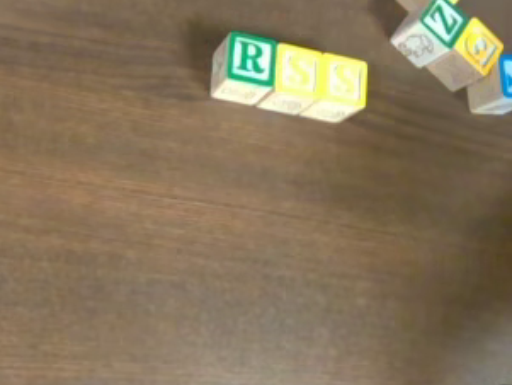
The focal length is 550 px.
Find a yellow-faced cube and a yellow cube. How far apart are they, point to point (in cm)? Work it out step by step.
Yellow-faced cube: at (341, 72), depth ≈ 33.8 cm
Yellow cube: at (461, 67), depth ≈ 37.4 cm
Gap in the image plane ≈ 9.4 cm
Depth gap = 37.4 − 33.8 = 3.6 cm
Total distance = √(gap in the image plane² + depth gap²) = √(9.4² + 3.6²) = 10.1 cm
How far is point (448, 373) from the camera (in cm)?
36.7
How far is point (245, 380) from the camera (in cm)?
33.1
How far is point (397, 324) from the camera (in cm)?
36.2
